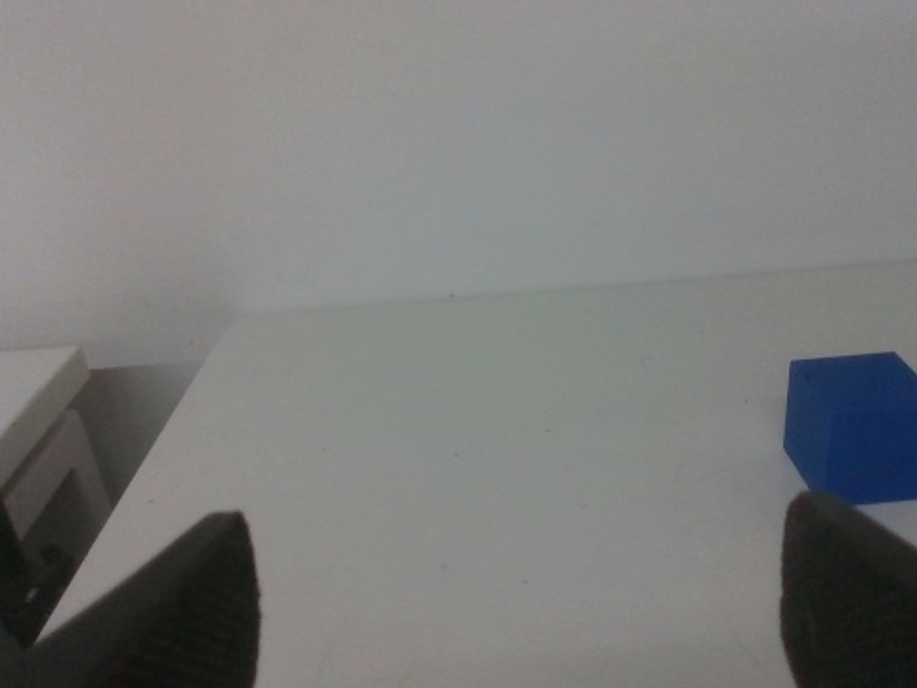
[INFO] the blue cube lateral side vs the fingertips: Right.
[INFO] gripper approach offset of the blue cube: 23.7 cm.
